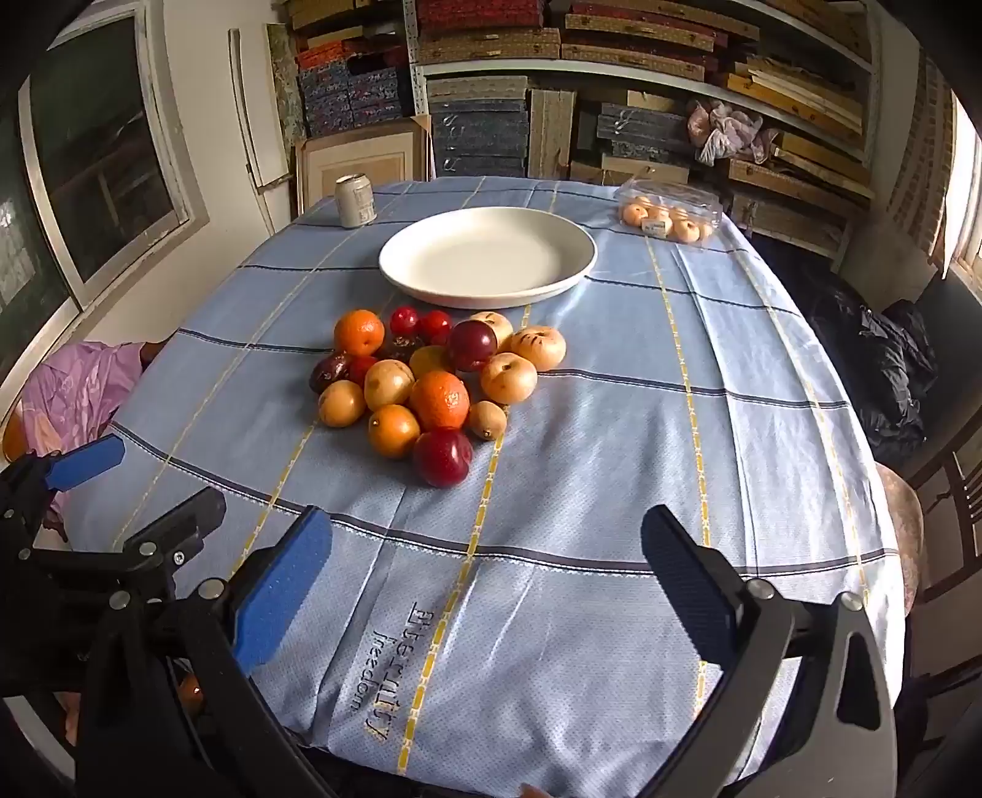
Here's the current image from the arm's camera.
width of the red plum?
Approximately 0.039 m.

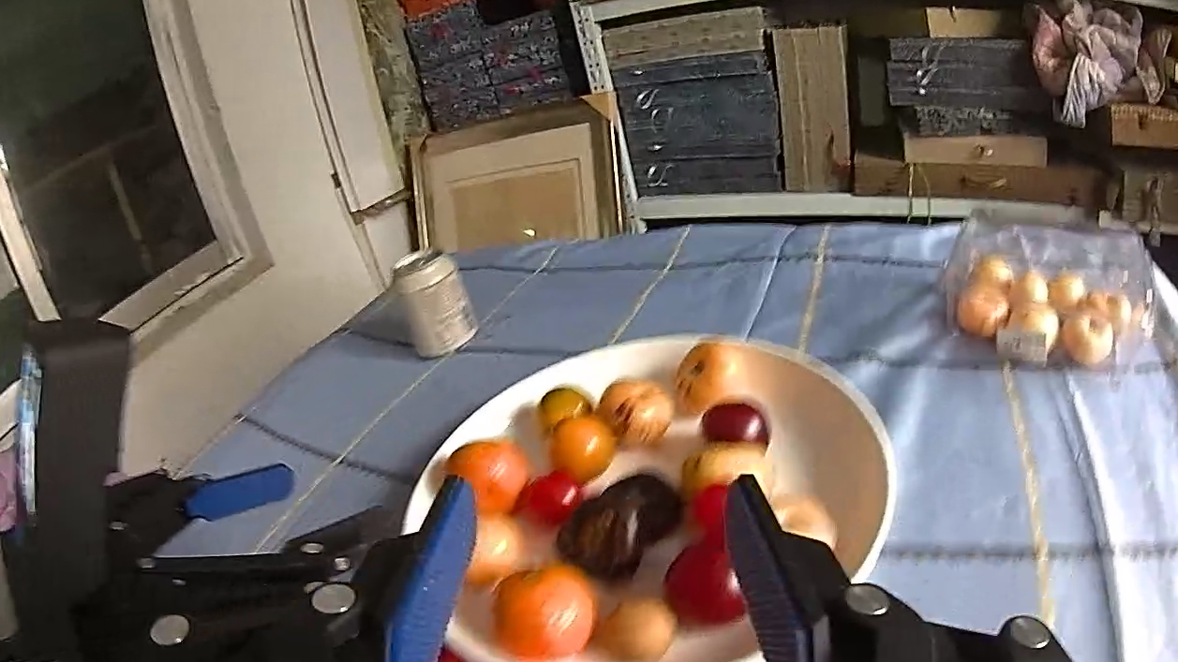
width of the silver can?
Approximately 0.063 m.

